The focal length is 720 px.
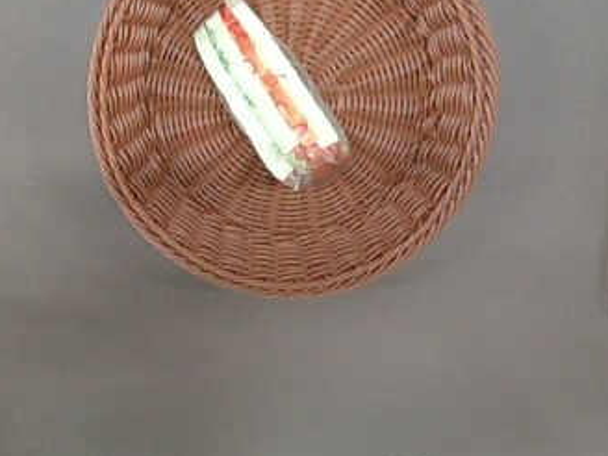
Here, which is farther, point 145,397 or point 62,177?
point 145,397

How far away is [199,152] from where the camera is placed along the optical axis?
566mm

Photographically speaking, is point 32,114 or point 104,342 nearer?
point 32,114

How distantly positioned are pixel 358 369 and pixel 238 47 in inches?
12.05

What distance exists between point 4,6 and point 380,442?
49.2cm

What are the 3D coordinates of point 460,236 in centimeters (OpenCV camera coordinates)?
(12.9, 0.7, 61.2)

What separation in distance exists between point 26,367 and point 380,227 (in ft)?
1.11

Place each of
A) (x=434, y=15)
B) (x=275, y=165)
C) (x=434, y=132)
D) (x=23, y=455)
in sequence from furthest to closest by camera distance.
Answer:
1. (x=23, y=455)
2. (x=434, y=132)
3. (x=434, y=15)
4. (x=275, y=165)

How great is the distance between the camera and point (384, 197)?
582 millimetres

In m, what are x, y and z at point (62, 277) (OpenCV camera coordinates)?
(-0.209, 0.042, 0.603)

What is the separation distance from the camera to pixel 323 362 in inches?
25.19

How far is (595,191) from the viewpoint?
608mm

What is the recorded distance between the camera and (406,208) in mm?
568

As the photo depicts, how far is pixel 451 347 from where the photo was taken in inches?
25.28

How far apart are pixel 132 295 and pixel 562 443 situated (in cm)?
41.3

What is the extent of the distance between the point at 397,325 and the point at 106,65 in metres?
0.33

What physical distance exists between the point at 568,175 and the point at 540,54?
0.330 ft

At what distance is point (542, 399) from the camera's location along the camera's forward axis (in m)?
0.66

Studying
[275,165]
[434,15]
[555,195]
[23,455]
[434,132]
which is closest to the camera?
[275,165]

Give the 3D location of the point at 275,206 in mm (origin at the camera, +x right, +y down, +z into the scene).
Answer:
(-24, -17, 583)

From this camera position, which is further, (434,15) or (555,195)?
(555,195)

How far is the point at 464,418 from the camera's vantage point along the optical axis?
663 mm

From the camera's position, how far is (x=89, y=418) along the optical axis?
0.64 m
